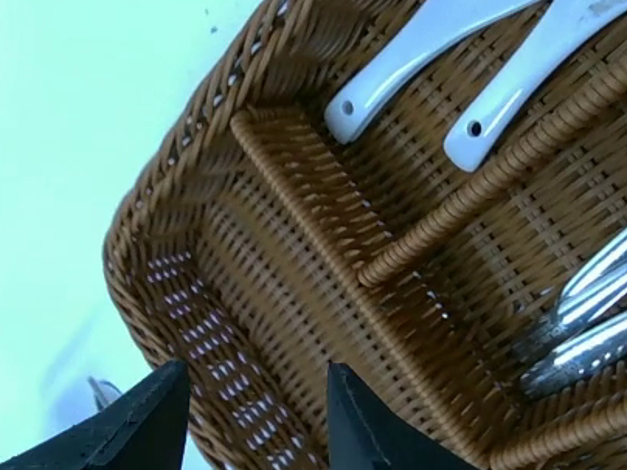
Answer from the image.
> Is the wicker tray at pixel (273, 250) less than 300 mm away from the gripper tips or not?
yes
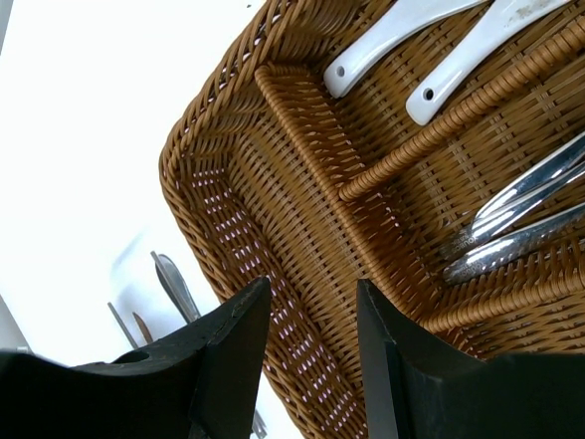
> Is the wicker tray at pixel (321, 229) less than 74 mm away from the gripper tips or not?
no
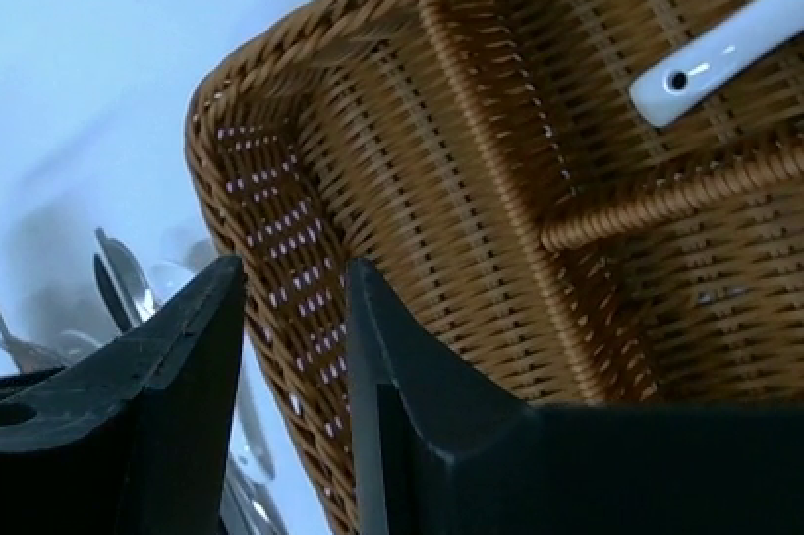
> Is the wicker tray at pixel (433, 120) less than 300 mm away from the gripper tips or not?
yes
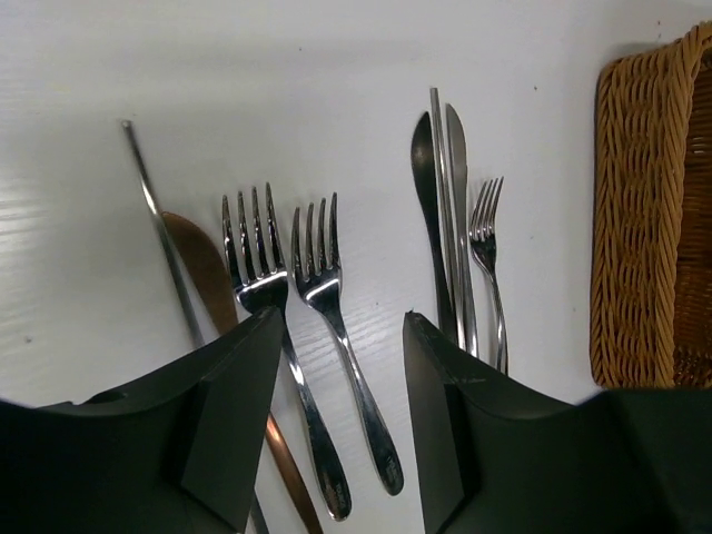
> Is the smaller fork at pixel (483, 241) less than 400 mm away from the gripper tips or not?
yes
